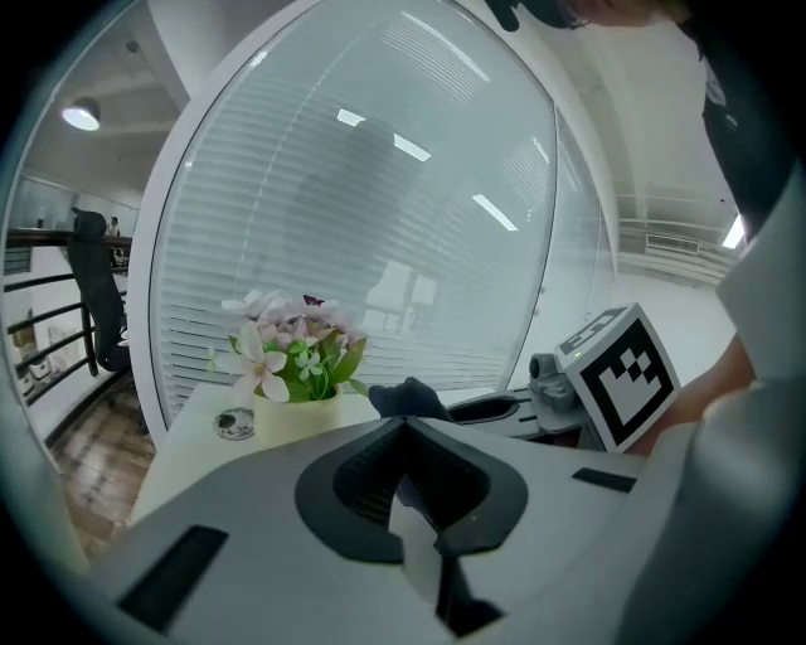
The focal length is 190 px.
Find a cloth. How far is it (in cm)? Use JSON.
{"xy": [411, 396], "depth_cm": 13.5}
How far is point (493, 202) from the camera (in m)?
0.464
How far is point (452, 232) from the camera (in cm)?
43.2
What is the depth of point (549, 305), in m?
0.705
